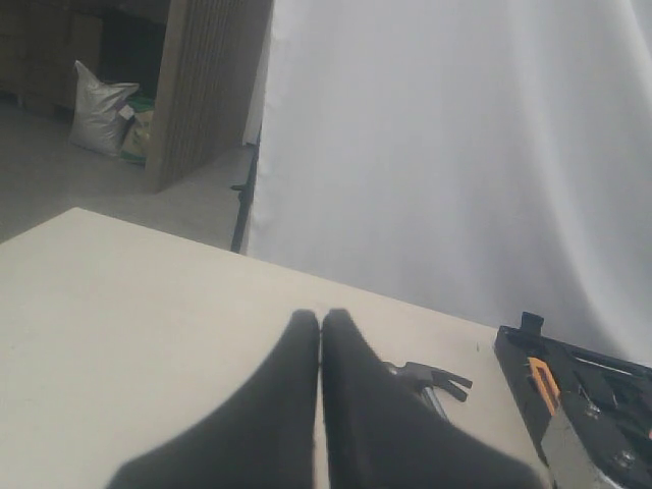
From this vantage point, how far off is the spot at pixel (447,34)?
83.2 centimeters.
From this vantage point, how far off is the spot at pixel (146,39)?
295.3 centimeters.
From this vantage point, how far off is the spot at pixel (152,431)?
37.5 centimeters.
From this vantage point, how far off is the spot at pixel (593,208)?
82.9 centimeters.
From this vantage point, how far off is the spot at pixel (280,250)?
96.1 centimeters.
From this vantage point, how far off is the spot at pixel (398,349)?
56.6 centimeters.
